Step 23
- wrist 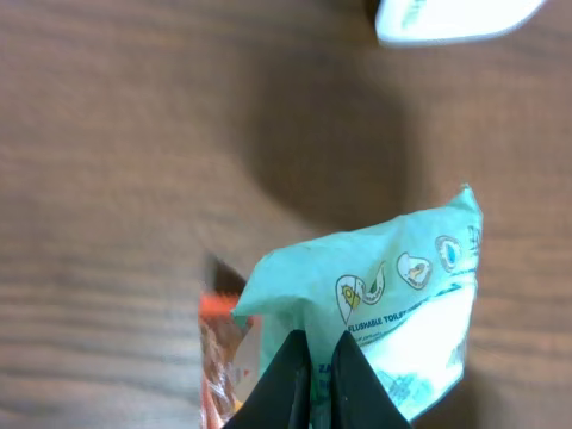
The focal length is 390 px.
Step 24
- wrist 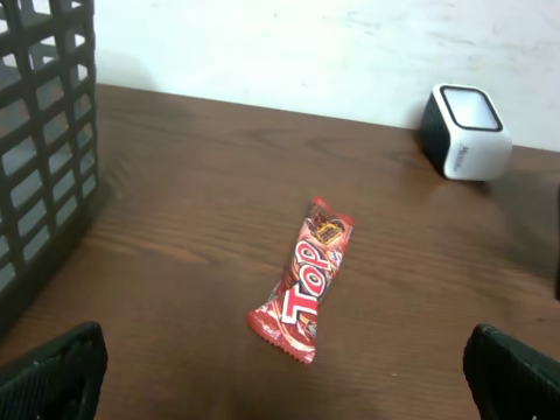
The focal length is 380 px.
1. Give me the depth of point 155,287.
29.5 centimetres
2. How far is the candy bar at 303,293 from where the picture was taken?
28.3 centimetres
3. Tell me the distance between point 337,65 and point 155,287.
42.7 centimetres
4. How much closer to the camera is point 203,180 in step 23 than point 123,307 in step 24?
6.4 centimetres
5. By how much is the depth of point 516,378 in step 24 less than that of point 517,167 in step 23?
14.3 centimetres
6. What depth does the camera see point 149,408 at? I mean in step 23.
21.3 centimetres
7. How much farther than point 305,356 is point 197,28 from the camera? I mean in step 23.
13.3 centimetres
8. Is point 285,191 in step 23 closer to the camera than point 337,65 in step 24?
yes
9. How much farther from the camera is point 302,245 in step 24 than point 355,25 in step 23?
11.7 centimetres
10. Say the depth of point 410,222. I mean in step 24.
40.9 centimetres
